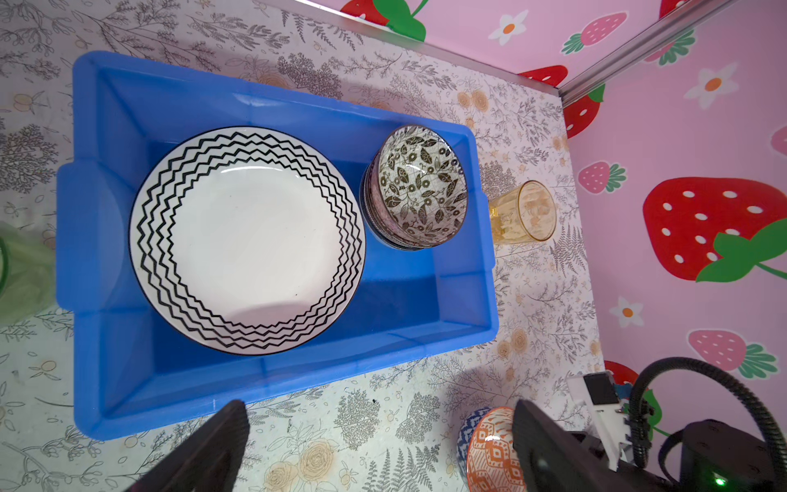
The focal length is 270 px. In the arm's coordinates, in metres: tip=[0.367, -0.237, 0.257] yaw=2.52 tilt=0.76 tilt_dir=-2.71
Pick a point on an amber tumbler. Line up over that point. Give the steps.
Amber tumbler: pixel (524, 210)
Where the gripper would land: (292, 349)
Offset right in the image ≈ 0.295 m
Offset up in the image ≈ 0.161 m
Image right, in the arm's axes = (cos(yaw), sin(yaw)) = (cos(2.52), sin(2.52)) = (-0.813, 0.582)
Image up, in the arm's axes = (-sin(yaw), cos(yaw)) = (-0.582, -0.813)
Move = offset right · image right + offset up · image up = 0.295 · (-0.813, 0.582) + 0.161 · (-0.582, -0.813) = (-0.334, 0.041) m
Goal = tip + move = (0.367, -0.237) + (-0.334, 0.041) = (0.033, -0.196) m
Distance to move = √((-0.334)² + 0.041²) = 0.337 m
Lined up to begin with (within 0.02 m)? 0.337 ≥ 0.02, so no
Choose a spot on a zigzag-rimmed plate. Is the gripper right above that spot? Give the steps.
Zigzag-rimmed plate: pixel (247, 238)
Where the gripper would land: (292, 349)
Offset right in the image ≈ -0.047 m
Offset up in the image ≈ 0.104 m
Image right, in the arm's axes = (cos(yaw), sin(yaw)) = (cos(2.52), sin(2.52)) = (-0.813, 0.582)
Image up, in the arm's axes = (-sin(yaw), cos(yaw)) = (-0.582, -0.813)
Move = offset right · image right + offset up · image up = -0.047 · (-0.813, 0.582) + 0.104 · (-0.582, -0.813) = (-0.022, -0.112) m
Goal = tip + move = (0.367, -0.237) + (-0.022, -0.112) = (0.345, -0.349) m
Distance to move = √((-0.022)² + (-0.112)²) = 0.114 m
Lined up (within 0.02 m)? 0.114 ≥ 0.02, so no
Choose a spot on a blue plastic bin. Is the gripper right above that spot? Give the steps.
Blue plastic bin: pixel (85, 255)
Where the gripper would land: (292, 349)
Offset right in the image ≈ -0.138 m
Offset up in the image ≈ 0.067 m
Image right, in the arm's axes = (cos(yaw), sin(yaw)) = (cos(2.52), sin(2.52)) = (-0.813, 0.582)
Image up, in the arm's axes = (-sin(yaw), cos(yaw)) = (-0.582, -0.813)
Move = offset right · image right + offset up · image up = -0.138 · (-0.813, 0.582) + 0.067 · (-0.582, -0.813) = (0.073, -0.135) m
Goal = tip + move = (0.367, -0.237) + (0.073, -0.135) = (0.440, -0.372) m
Distance to move = √(0.073² + (-0.135)²) = 0.153 m
Lined up (within 0.02 m)? 0.153 ≥ 0.02, so no
